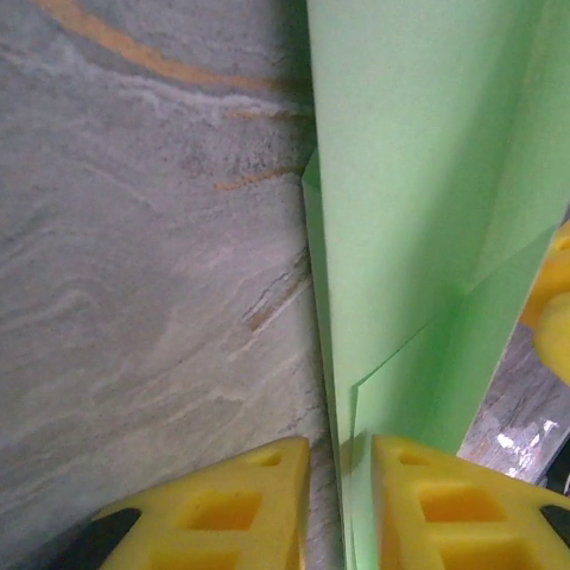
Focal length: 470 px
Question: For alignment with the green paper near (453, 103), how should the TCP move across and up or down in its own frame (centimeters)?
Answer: Right 2.1cm / up 6.5cm

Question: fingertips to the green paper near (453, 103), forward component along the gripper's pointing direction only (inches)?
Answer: 1.0in

